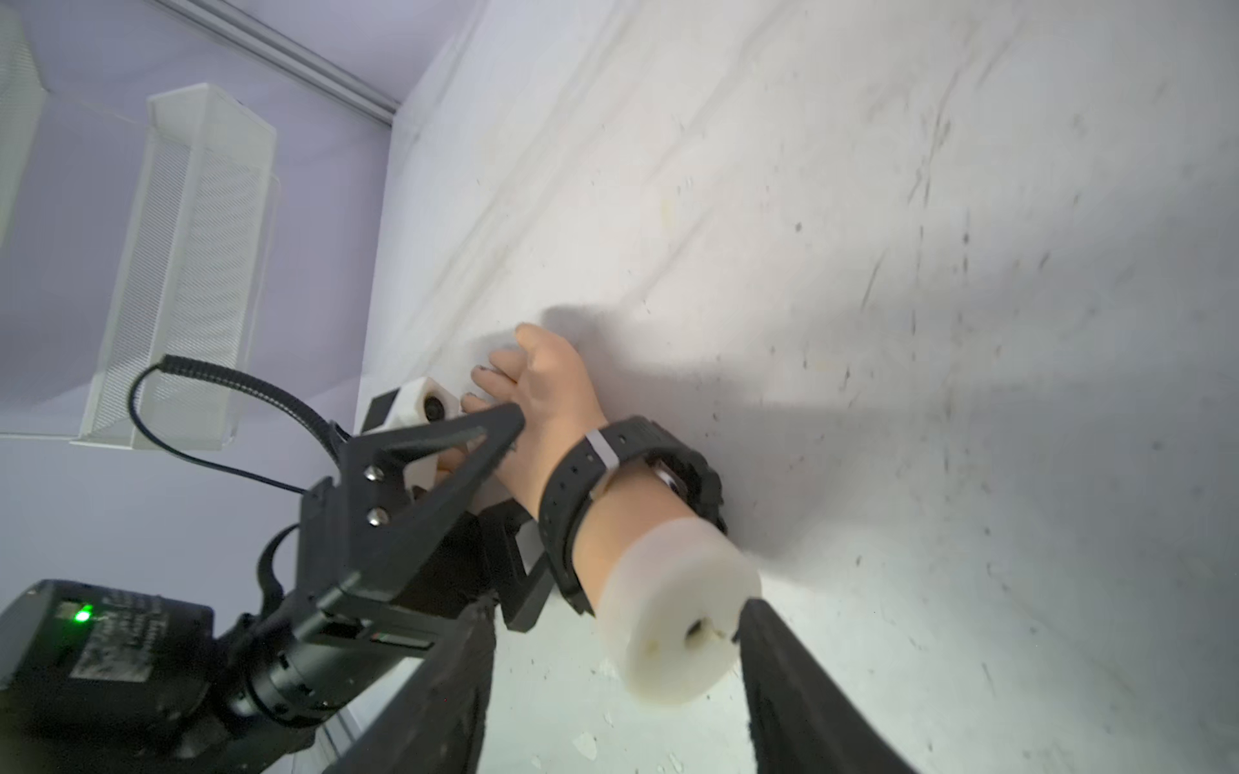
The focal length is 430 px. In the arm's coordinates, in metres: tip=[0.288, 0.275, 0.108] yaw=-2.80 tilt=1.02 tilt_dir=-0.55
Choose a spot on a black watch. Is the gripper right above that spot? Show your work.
Black watch: pixel (634, 439)
Where the gripper would land: (722, 598)
Offset right in the picture ≈ -0.033 m
Offset up in the picture ≈ 0.045 m
Picture right, in the arm's axes = (cos(yaw), sin(yaw)) = (cos(-2.80), sin(-2.80)) = (-0.942, -0.335)
Picture up, in the arm's axes = (-sin(yaw), cos(yaw)) = (0.335, -0.942)
Move = offset right · picture right + offset up · picture up = -0.033 · (-0.942, -0.335) + 0.045 · (0.335, -0.942) = (0.046, -0.031) m
Goal = tip + move = (0.288, 0.275) + (0.046, -0.031) = (0.334, 0.244) m
Distance to move = √(0.046² + (-0.031)²) = 0.055 m
Lined up (within 0.02 m)? 0.055 ≥ 0.02, so no
